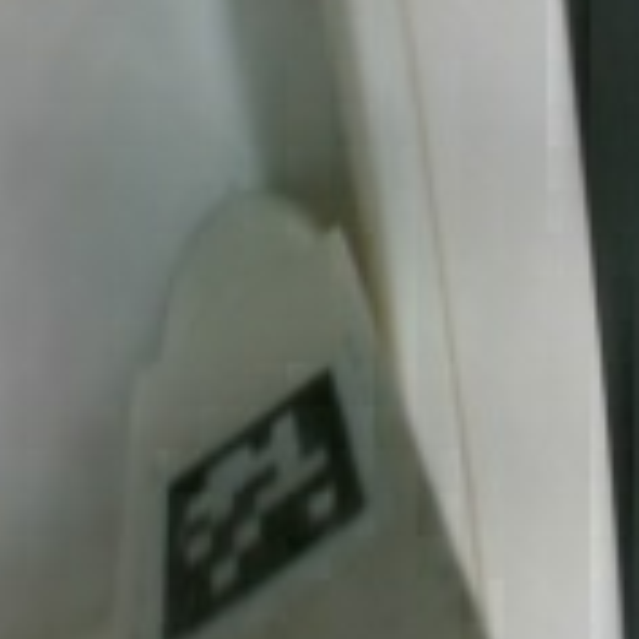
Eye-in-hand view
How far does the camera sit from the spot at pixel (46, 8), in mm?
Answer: 129
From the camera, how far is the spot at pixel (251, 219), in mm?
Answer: 140
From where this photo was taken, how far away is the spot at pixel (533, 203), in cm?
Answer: 12.0
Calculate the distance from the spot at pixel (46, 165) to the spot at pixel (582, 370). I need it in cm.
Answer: 8.3
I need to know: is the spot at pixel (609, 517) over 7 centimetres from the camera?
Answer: yes
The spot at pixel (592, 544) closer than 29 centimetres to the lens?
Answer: yes
